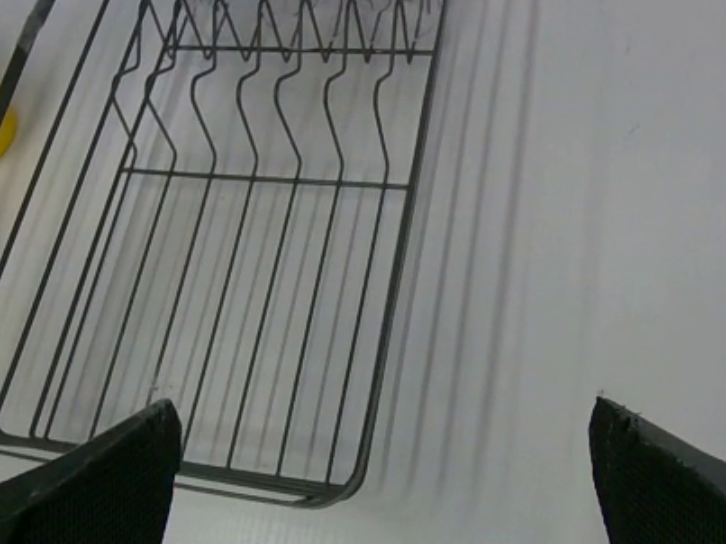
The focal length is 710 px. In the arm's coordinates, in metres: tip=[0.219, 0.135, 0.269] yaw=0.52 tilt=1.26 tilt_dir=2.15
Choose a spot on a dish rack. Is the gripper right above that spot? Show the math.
Dish rack: at (202, 256)
Spot straight below the gripper: (464, 532)
Offset right in the picture ≈ -0.169 m
Offset up in the picture ≈ 0.181 m
Picture right, in the arm's axes = (cos(yaw), sin(yaw)) = (cos(0.52), sin(0.52)) = (0.868, 0.497)
Picture up, in the arm's axes = (-sin(yaw), cos(yaw)) = (-0.497, 0.868)
Move = offset right · picture right + offset up · picture up = -0.169 · (0.868, 0.497) + 0.181 · (-0.497, 0.868) = (-0.237, 0.073) m
New position = tip + move = (0.219, 0.135) + (-0.237, 0.073) = (-0.018, 0.208) m
Distance to move = √((-0.237)² + 0.073²) = 0.248 m
Lined up (within 0.02 m)? 0.248 ≥ 0.02, so no
